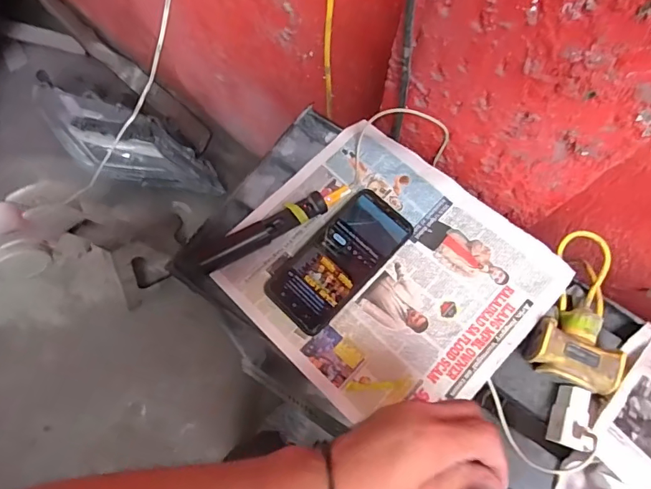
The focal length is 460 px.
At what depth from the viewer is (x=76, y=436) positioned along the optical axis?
1335 millimetres

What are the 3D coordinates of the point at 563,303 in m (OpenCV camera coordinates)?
(0.266, 0.066, 0.511)

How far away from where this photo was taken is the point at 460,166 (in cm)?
59.2

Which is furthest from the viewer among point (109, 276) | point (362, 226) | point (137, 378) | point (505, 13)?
point (109, 276)

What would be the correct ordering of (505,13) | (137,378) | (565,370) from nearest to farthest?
(505,13)
(565,370)
(137,378)

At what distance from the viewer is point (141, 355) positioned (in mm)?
1388

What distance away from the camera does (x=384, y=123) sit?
625 mm

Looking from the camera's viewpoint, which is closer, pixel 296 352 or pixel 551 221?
pixel 296 352

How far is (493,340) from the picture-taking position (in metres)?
0.495

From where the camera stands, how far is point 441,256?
0.532 metres

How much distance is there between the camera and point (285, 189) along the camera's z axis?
1.838 feet

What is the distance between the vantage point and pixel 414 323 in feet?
1.666

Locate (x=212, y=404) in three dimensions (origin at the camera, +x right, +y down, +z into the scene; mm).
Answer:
(-325, 458, 1310)

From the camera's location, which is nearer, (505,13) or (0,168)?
(505,13)

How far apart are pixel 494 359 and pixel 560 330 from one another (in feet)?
0.246

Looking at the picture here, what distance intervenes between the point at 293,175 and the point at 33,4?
183.8cm

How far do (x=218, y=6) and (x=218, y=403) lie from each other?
100.8cm

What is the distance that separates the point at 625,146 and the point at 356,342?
1.037ft

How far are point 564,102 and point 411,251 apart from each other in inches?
8.60

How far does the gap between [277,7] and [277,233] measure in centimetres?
41.6

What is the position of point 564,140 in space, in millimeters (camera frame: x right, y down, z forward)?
(229, -100, 437)

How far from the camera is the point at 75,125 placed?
140.9cm

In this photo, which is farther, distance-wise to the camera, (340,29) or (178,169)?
(178,169)
